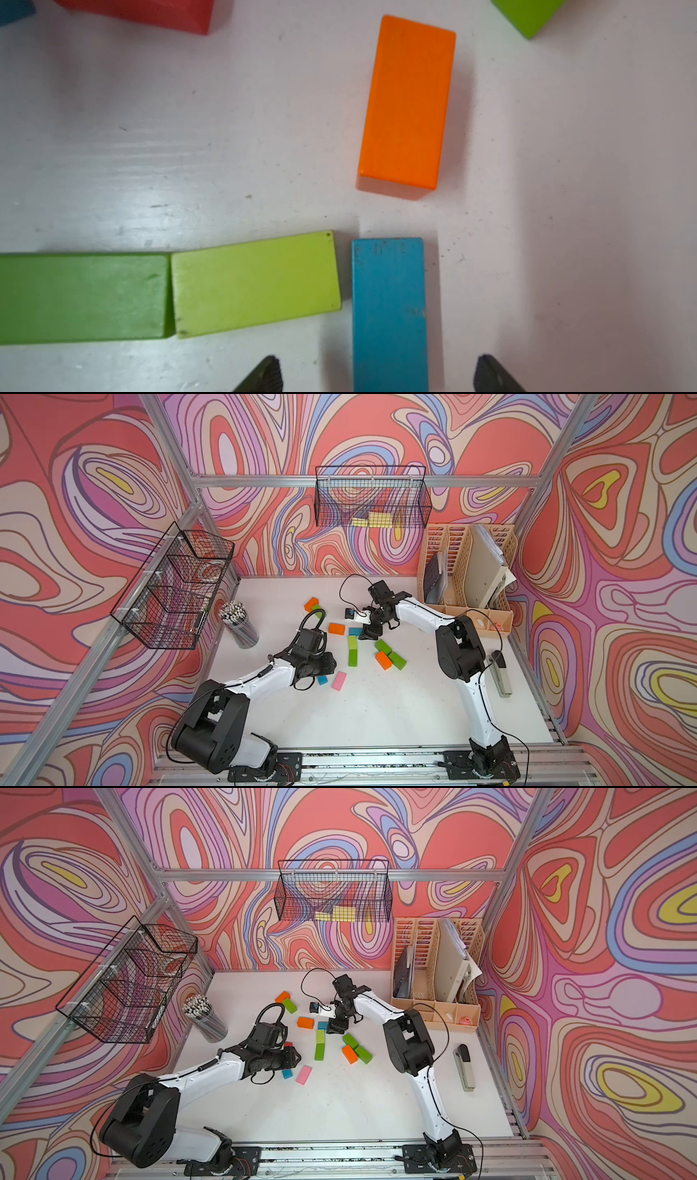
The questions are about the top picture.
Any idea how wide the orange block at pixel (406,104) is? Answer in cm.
About 2.9 cm
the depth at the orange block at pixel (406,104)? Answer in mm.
About 102 mm
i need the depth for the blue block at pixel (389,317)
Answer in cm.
About 10.9 cm
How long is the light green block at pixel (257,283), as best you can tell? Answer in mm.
About 60 mm
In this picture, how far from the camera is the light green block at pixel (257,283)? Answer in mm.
About 104 mm
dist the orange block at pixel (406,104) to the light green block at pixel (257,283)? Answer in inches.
About 3.3 in
